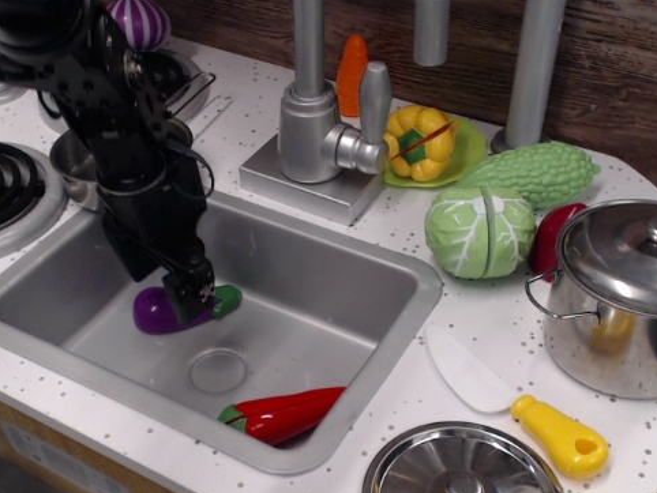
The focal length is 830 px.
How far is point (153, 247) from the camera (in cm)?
48.9
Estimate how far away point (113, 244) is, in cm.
53.6
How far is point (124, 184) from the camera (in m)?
0.457
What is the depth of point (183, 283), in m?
0.491
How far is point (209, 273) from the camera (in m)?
0.502
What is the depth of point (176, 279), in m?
0.491
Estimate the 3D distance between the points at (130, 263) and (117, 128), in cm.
13.2
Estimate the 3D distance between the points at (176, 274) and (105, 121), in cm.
9.9
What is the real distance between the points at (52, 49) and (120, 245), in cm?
20.7
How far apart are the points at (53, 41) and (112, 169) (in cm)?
12.5
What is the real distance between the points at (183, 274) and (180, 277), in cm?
0.2
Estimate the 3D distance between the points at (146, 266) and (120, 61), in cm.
18.6
